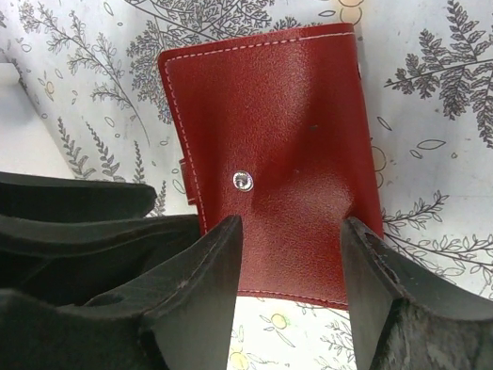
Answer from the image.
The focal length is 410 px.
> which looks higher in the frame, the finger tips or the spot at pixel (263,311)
The finger tips are higher in the frame.
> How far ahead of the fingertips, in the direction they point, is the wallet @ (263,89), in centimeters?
Looks like 3.1 cm.
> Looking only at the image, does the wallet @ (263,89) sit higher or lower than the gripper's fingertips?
The wallet @ (263,89) is higher in the image.
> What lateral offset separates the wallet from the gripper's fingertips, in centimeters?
Approximately 0.9 cm left.
